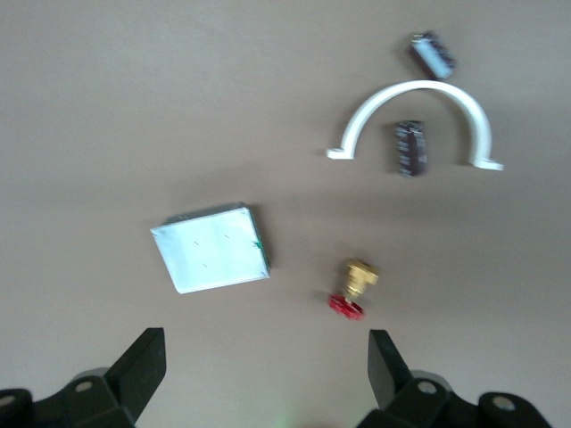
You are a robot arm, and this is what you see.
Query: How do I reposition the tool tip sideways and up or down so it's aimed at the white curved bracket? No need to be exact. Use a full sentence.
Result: Centering the claw on the white curved bracket means moving it 225 mm to the right and 139 mm up.
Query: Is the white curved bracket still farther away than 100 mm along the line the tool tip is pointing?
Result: yes
